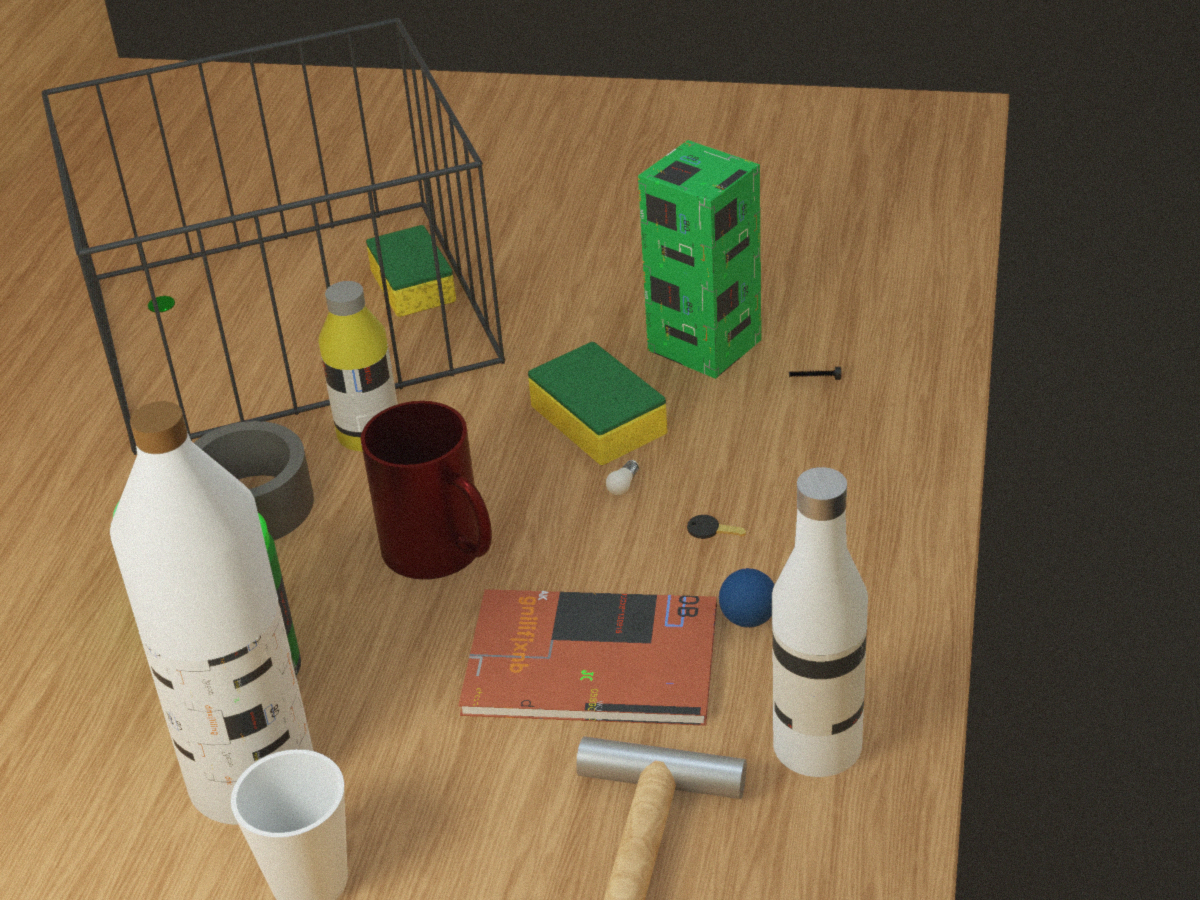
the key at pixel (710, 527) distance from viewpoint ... 1.44 meters.
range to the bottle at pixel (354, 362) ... 1.49 meters.
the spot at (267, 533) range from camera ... 1.28 meters.
